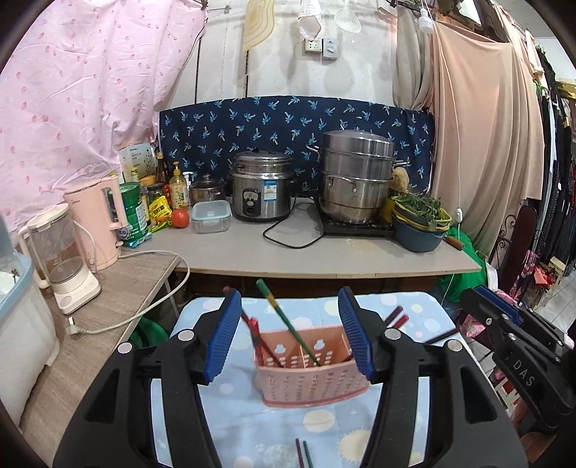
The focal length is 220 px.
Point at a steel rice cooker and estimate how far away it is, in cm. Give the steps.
Position in the image: (262, 189)
Edge pixels: (232, 186), (289, 186)
Size in pixels = 289 − 232 = 57 px
Real size ≈ 22.2 cm
Depth = focal length × real size ÷ size in pixels = 220 × 22.2 ÷ 57 = 85.7 cm
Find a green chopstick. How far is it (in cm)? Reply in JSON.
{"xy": [287, 322], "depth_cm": 27.0}
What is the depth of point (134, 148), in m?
0.80
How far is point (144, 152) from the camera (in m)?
0.88
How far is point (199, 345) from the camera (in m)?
0.07
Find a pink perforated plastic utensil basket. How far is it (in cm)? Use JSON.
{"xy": [312, 378], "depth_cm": 23.8}
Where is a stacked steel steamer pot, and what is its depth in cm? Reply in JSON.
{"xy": [356, 176], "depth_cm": 69.4}
